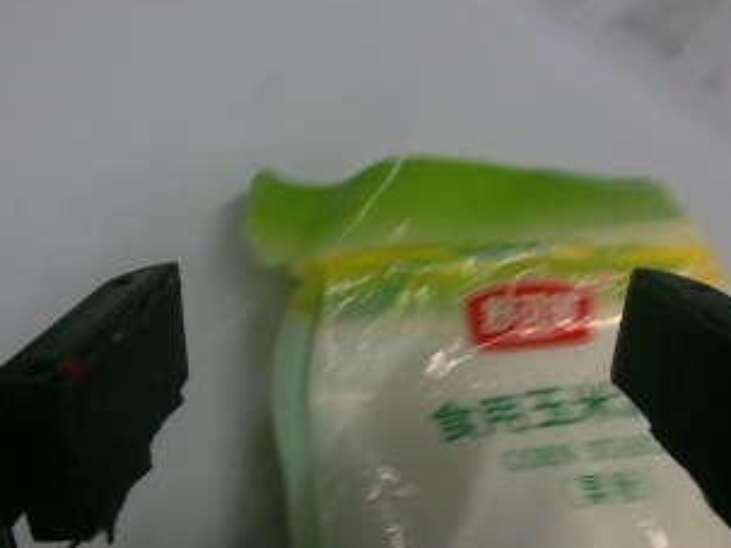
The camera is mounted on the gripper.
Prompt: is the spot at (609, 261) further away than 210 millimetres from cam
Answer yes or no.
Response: no

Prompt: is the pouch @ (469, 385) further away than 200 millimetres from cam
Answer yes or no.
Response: no

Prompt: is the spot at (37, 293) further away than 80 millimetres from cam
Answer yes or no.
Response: yes

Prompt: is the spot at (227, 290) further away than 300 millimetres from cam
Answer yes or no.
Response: no

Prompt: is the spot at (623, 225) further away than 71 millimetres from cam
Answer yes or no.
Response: yes

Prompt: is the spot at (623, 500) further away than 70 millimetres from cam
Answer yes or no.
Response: yes

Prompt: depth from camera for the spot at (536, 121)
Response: around 209 millimetres

